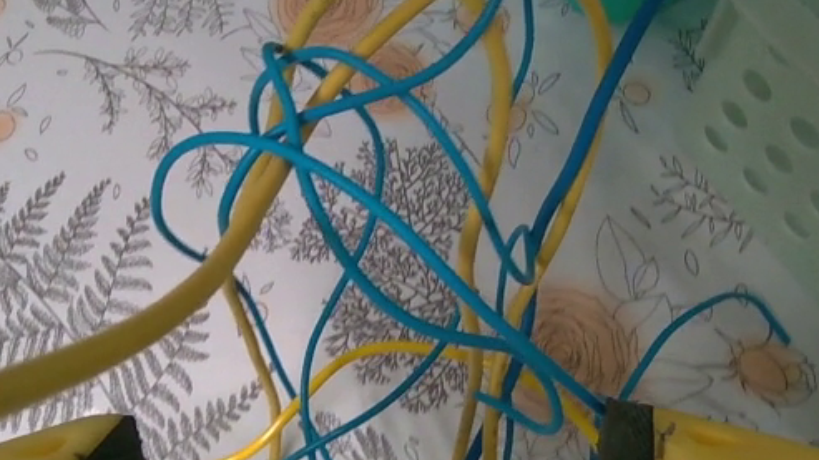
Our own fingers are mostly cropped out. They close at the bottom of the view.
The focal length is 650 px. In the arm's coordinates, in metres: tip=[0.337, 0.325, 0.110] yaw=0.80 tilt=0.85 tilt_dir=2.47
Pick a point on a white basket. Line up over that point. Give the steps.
White basket: at (788, 122)
Where the gripper would land: (413, 457)
Gap right in the image ≈ 0.091 m
Gap up in the image ≈ 0.066 m
Image right, in the arm's axes = (cos(yaw), sin(yaw)) = (cos(0.80), sin(0.80)) = (0.697, 0.717)
Image up, in the arm's axes = (-sin(yaw), cos(yaw)) = (-0.717, 0.697)
Move = gap right * image right + gap up * image up = 0.091 * (0.697, 0.717) + 0.066 * (-0.717, 0.697) = (0.016, 0.111) m
Target = tip + move = (0.337, 0.325) + (0.016, 0.111) = (0.353, 0.436) m
Length of the move = sqrt(0.016^2 + 0.111^2) = 0.112 m
Lined up to begin with (within 0.02 m)? 0.112 >= 0.02, so no
